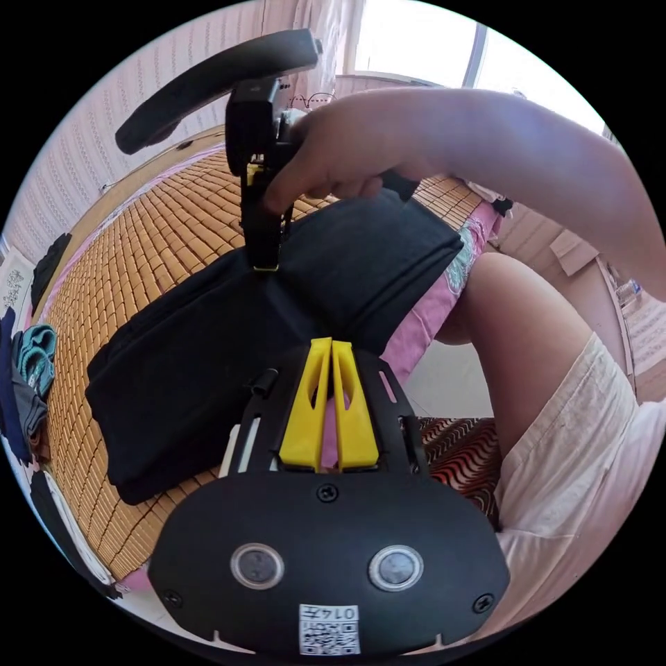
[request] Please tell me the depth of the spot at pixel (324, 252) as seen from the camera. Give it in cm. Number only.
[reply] 20.3
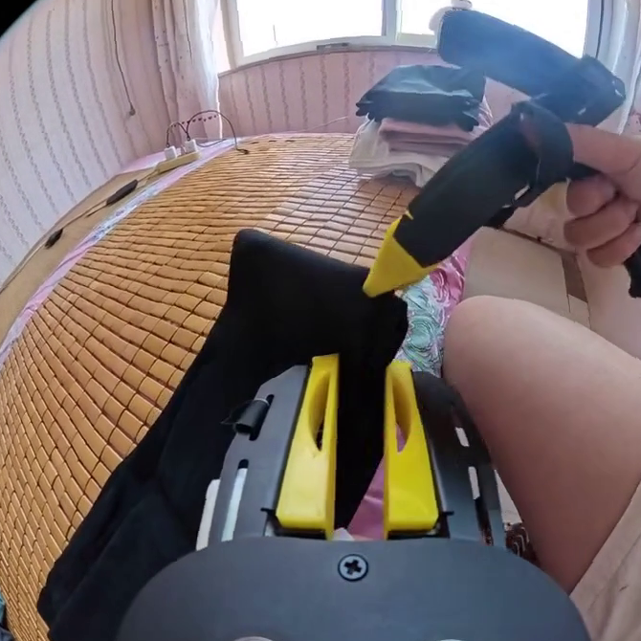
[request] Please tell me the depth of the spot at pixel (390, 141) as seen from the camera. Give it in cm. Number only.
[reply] 41.5
